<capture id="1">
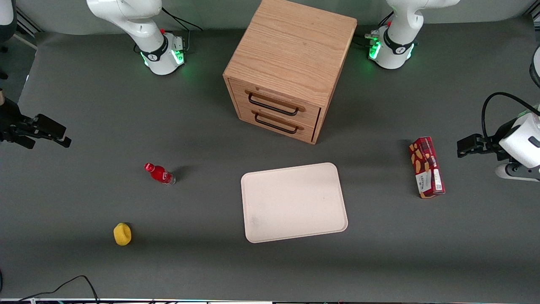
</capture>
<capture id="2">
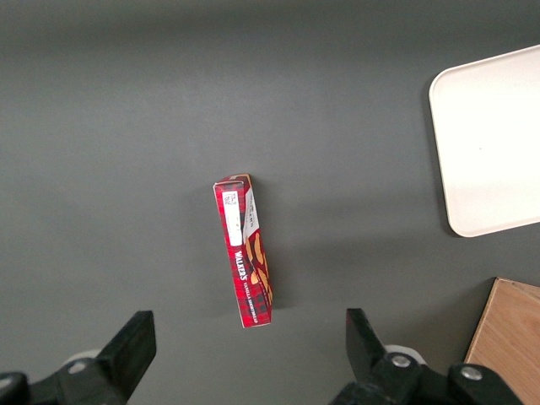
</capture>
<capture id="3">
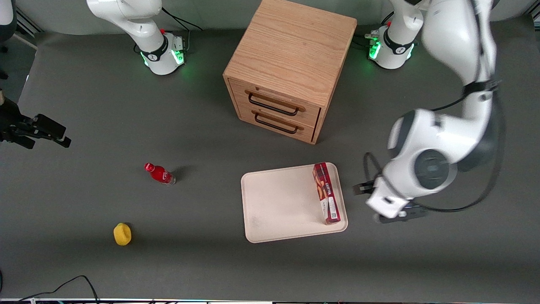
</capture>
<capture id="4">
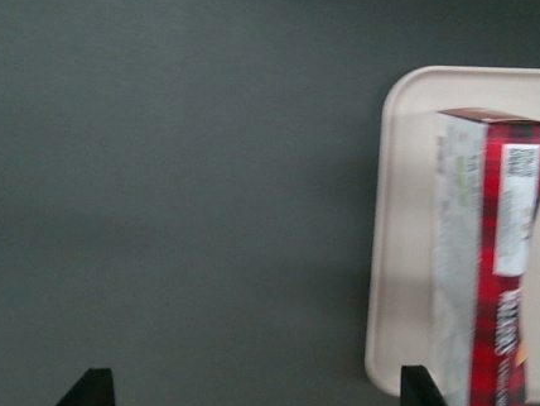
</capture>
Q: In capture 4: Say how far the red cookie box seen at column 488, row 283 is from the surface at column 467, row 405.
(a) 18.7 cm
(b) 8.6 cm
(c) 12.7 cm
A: (b)
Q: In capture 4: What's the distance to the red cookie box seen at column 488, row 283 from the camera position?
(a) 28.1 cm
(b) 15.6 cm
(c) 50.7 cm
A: (a)
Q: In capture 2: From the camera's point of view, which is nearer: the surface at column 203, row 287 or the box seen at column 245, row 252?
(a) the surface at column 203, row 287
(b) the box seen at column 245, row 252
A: (b)
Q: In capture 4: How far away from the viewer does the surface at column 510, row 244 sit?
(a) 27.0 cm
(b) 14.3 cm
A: (a)
